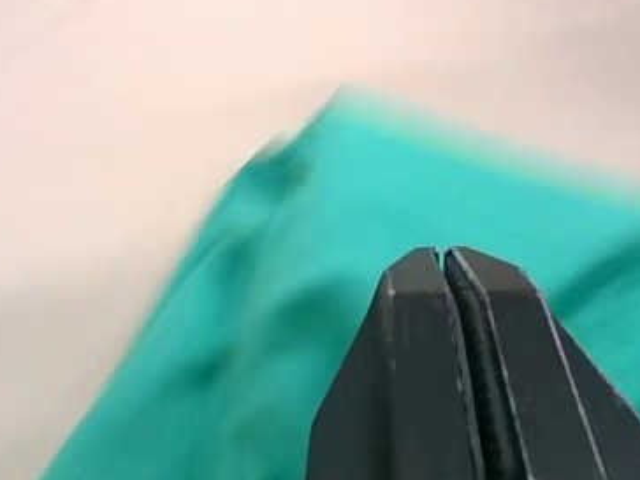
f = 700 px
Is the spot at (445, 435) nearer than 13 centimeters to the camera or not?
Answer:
yep
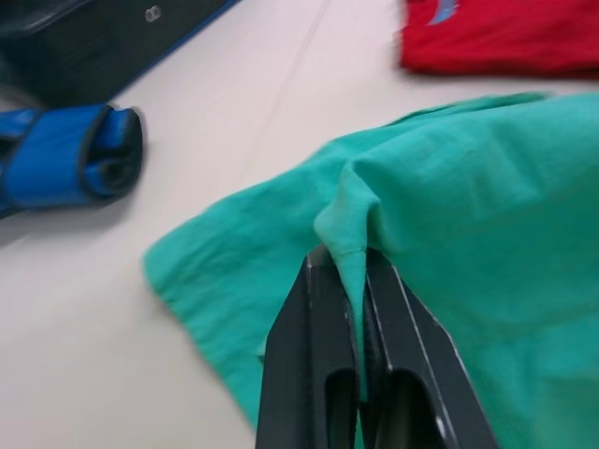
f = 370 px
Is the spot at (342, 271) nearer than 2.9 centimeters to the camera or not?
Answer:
nope
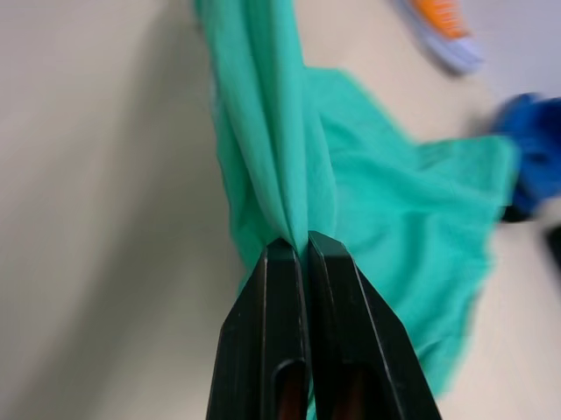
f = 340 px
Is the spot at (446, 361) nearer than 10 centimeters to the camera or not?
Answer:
nope
